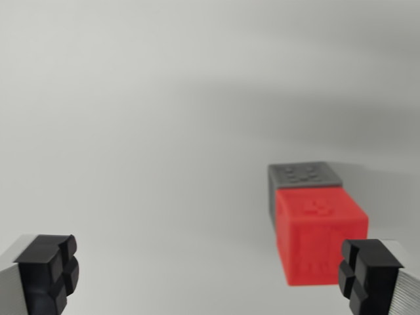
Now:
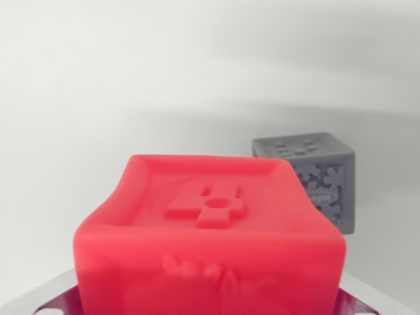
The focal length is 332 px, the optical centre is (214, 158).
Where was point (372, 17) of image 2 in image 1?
[360, 81]
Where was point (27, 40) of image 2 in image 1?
[105, 89]
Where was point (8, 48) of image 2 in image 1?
[90, 94]
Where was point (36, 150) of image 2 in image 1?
[105, 168]
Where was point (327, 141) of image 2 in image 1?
[323, 169]
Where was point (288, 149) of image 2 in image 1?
[295, 175]
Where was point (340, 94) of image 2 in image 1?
[335, 135]
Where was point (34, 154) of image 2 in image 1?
[103, 171]
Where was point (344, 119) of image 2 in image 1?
[337, 153]
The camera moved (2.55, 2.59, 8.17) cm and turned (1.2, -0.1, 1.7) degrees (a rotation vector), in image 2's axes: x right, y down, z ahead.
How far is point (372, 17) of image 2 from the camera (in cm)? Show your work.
In image 1: (360, 81)
Lens distortion: small
With the camera's turn undone = (360, 81) rotated by (-1.2, 0.1, -1.7) degrees = (358, 84)
Disparity in y = 84 - 17 = 67 px
Pixels from centre = 84 - 158 = -74 px
Depth = (focal length × move down - pixels from centre × move ahead) / disparity = (332 × 2.59 - (-74) × 8.17) / 67 = (859.88 - (-604.58)) / 67 = 1464.46 / 67 = 21.9 cm
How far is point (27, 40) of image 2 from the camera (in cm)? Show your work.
In image 1: (105, 89)
Lens distortion: small
With the camera's turn undone = (105, 89) rotated by (-1.2, 0.1, -1.7) degrees = (104, 99)
Disparity in x = 104 - 27 = 77 px
Pixels from centre = 104 - 214 = -110 px
Depth = (focal length × move right - pixels from centre × move ahead) / disparity = (332 × 2.55 - (-110) × 8.17) / 77 = (846.6 - (-898.7)) / 77 = 1745.3 / 77 = 22.7 cm
